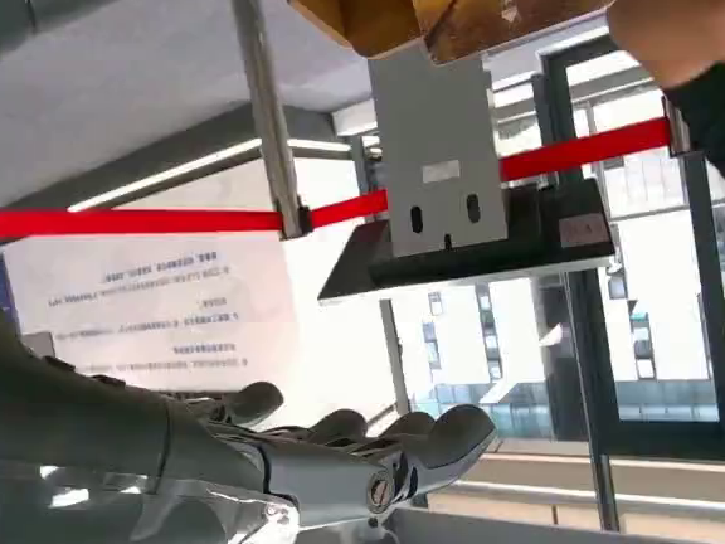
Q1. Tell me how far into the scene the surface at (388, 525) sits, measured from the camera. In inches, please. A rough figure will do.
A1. Roughly 145 inches.

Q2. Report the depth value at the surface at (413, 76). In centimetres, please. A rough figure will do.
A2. Roughly 98 centimetres from the viewpoint.

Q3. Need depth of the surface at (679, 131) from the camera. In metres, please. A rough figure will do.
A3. 0.90 metres, roughly.

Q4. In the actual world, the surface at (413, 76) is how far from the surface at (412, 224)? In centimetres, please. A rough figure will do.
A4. Around 26 centimetres, point to point.

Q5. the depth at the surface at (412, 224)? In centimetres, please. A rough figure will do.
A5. The depth is 98 centimetres.

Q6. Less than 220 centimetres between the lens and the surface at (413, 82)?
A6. Yes

